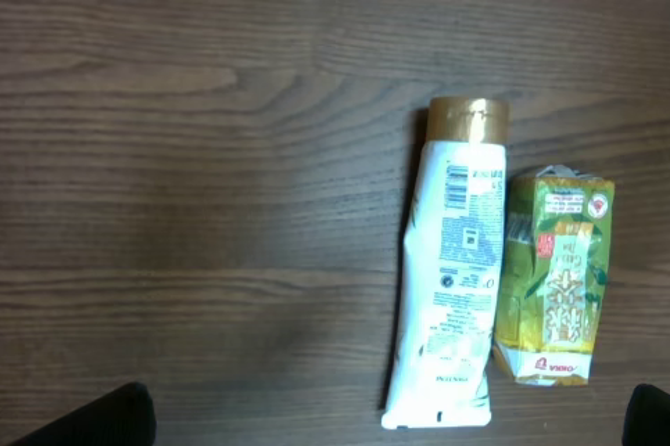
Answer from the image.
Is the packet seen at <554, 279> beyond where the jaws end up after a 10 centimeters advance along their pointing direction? Yep.
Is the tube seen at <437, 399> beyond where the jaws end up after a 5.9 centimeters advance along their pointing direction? Yep.
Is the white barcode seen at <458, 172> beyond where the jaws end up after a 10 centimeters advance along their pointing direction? Yep.
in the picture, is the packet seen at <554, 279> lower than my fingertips Nope.
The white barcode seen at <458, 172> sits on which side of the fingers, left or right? right
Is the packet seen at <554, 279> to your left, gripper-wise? Nope.
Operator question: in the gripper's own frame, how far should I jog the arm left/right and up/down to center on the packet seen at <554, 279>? Right by 10.0 centimeters / down by 5.6 centimeters.
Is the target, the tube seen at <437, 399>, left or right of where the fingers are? right
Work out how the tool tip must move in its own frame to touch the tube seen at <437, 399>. Right by 3.6 centimeters / down by 13.9 centimeters / forward by 14.5 centimeters.
